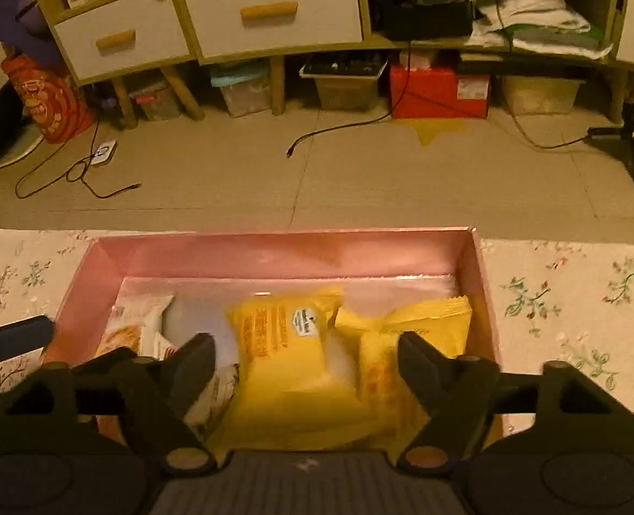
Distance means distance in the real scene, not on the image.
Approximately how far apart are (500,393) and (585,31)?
894 mm

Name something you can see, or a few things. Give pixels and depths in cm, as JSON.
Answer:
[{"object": "pink box", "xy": [288, 252], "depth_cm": 25.1}, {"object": "floral cloth", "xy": [609, 311], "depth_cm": 21.7}]

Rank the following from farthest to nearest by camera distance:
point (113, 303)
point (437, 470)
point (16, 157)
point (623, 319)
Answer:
1. point (16, 157)
2. point (113, 303)
3. point (623, 319)
4. point (437, 470)

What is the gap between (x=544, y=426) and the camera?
6.0cm

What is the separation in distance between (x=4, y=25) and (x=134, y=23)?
45.2 cm

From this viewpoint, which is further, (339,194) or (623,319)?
(339,194)

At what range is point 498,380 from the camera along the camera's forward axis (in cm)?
8.3

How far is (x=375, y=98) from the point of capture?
0.925 m

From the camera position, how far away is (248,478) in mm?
53

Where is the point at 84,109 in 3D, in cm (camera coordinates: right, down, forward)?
(-74.4, -47.3, 108.6)

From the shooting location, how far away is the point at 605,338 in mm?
207

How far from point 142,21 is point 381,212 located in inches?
27.32

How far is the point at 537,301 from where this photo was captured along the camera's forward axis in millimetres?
232

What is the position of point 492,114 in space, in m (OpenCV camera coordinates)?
(0.421, -0.337, 0.862)

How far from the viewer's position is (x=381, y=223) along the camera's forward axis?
2.401 ft

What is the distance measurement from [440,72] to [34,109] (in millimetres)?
1207

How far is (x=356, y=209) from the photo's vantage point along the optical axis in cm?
76.0

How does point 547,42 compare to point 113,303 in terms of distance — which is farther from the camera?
point 547,42
